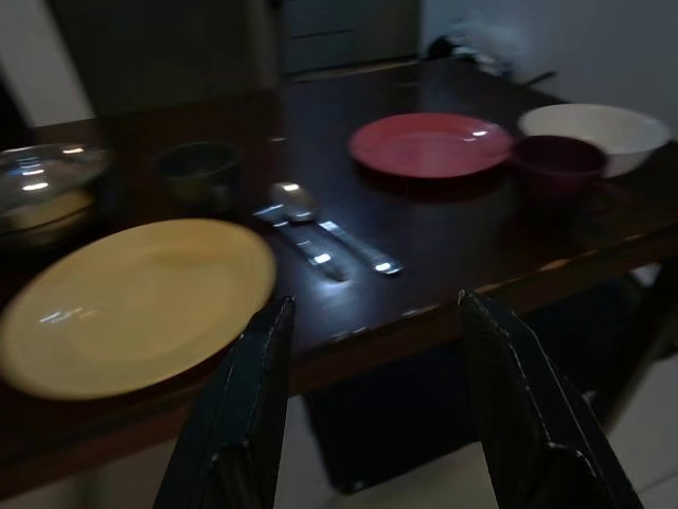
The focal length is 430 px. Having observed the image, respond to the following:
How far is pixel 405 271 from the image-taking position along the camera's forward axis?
1.248ft

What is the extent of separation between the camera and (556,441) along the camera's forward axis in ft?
0.211

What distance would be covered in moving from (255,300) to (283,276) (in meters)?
0.044

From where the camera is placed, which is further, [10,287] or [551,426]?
[10,287]

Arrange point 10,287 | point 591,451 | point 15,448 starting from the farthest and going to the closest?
point 10,287
point 15,448
point 591,451

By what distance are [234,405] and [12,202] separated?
19.86 inches

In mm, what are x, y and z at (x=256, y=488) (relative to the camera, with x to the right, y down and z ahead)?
(-14, 38, 67)

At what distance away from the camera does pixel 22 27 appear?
96.7 cm

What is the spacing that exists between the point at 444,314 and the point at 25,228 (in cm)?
37.6

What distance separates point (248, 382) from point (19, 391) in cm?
31.1

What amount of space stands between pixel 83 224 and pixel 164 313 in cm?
15.8

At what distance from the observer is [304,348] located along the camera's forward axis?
1.033ft

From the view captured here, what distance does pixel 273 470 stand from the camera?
0.078m

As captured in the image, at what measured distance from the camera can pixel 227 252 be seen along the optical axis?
402 mm

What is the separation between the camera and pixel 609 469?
2.42 inches

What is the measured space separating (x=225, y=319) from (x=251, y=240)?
3.69 inches

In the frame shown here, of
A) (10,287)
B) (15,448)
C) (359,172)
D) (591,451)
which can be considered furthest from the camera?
(359,172)

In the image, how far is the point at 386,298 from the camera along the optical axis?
1.158ft

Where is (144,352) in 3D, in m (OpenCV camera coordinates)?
(-0.148, 0.076, 0.319)

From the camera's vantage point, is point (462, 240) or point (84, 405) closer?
point (84, 405)

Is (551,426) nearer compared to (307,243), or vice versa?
(551,426)

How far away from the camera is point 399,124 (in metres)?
0.647

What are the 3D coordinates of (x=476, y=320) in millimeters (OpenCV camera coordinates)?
(30, 16, 97)
